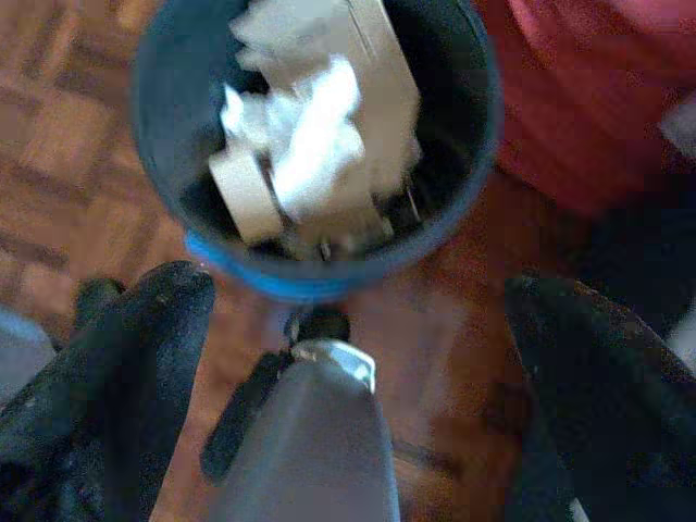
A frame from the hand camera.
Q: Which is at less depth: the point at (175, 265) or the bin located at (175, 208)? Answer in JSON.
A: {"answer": "point at (175, 265)"}
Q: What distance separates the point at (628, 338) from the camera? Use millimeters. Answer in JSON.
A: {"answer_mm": 67}
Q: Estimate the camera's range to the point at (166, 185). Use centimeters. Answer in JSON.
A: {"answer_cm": 35.1}
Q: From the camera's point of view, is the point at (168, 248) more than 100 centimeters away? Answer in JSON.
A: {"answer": false}
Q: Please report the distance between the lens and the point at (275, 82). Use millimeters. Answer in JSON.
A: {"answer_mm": 453}
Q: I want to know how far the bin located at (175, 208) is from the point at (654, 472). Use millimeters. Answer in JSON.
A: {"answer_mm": 339}
